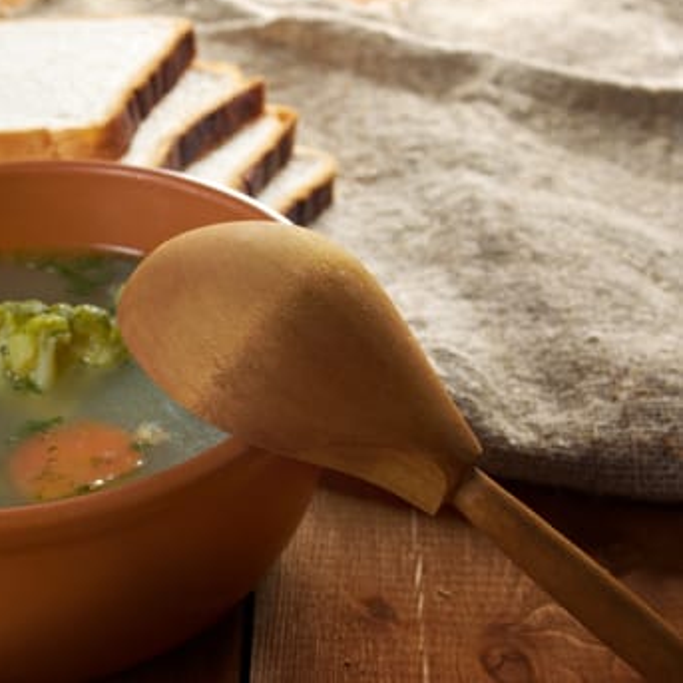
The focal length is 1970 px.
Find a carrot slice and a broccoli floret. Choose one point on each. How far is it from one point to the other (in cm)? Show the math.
Carrot slice: pixel (72, 460), depth ≈ 41.7 cm
Broccoli floret: pixel (38, 341), depth ≈ 44.1 cm
Difference in the image plane ≈ 2.7 cm
Depth difference = 44.1 - 41.7 = 2.4 cm
Straight-line distance = √(difference in the image plane² + depth difference²) = √(2.7² + 2.4²) = 3.6 cm
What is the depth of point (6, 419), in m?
0.433
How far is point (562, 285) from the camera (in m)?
0.514
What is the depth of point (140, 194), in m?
0.481
